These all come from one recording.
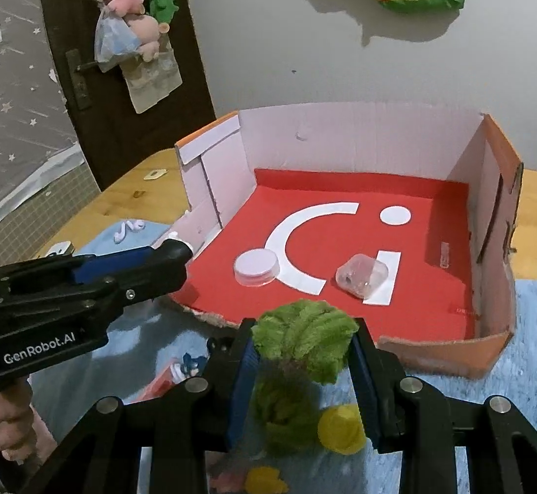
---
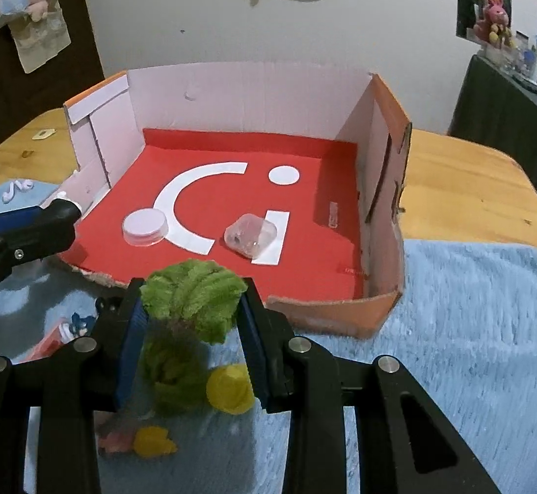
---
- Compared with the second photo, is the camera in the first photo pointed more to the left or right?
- left
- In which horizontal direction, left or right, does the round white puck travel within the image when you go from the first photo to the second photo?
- left
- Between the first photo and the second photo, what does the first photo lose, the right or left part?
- right
